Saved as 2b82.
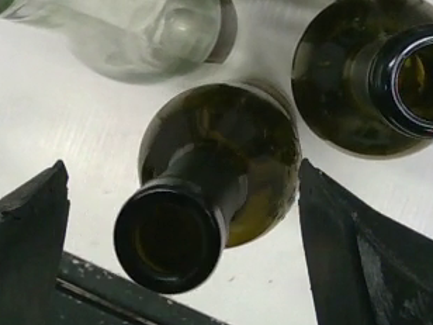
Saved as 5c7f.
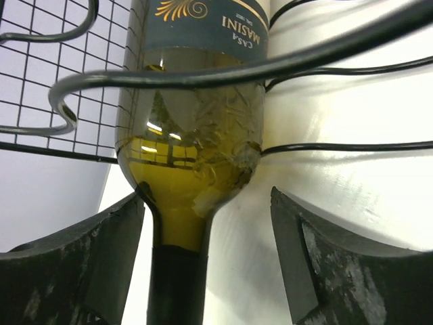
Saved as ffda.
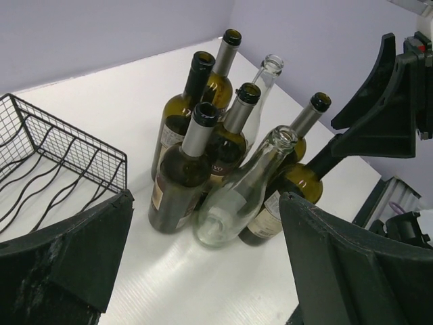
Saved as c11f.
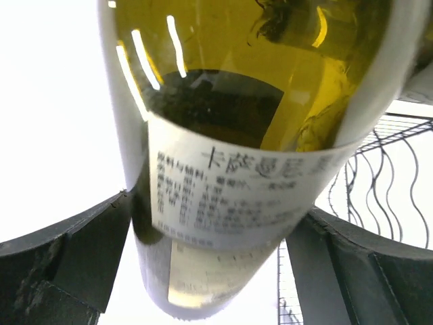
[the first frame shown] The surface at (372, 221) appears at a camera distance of 0.105 metres.
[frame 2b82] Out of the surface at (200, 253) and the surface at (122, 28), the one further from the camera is the surface at (122, 28).
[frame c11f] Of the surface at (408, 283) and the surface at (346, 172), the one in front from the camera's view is the surface at (408, 283).
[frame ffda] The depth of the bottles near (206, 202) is 0.438 metres.
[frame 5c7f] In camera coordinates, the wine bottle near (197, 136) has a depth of 0.108 metres.
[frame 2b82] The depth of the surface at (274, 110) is 0.223 metres.
